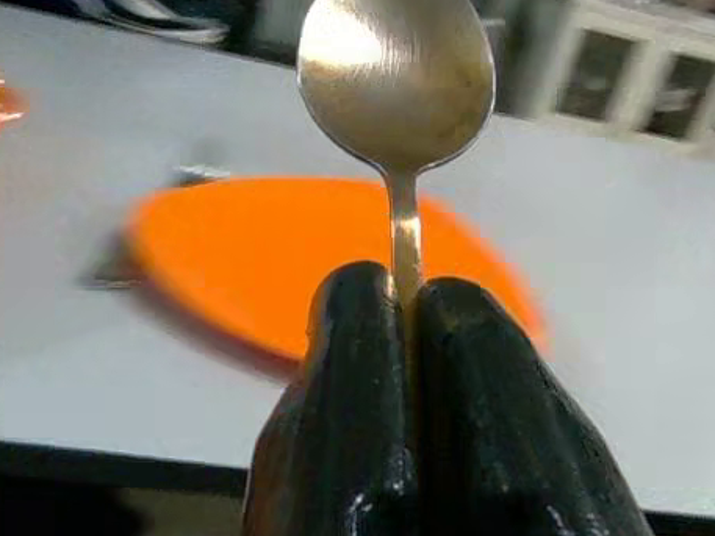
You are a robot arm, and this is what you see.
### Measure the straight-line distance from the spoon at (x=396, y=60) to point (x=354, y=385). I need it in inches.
3.3 inches

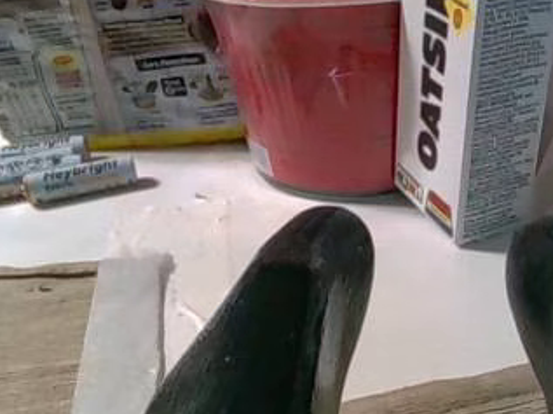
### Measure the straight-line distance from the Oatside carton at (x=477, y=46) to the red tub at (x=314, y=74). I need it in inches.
2.9 inches

